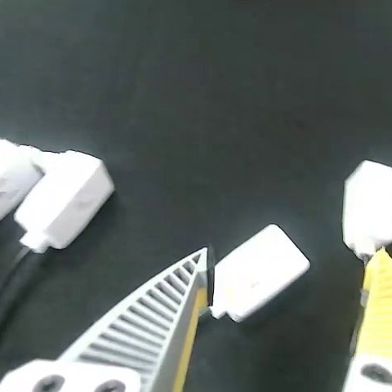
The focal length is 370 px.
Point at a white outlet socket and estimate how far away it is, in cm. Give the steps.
Pixel: (259, 273)
Endpoints: (210, 308), (292, 242)
Apparent span = sqrt((292 - 210)^2 + (308 - 242)^2) = 105 px
Real span ≈ 5.7 cm
Distance from the camera = focal length * real span / apparent span = 370 * 5.7 / 105 = 20.1 cm
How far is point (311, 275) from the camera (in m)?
0.219
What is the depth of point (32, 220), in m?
0.189
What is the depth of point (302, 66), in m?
0.311
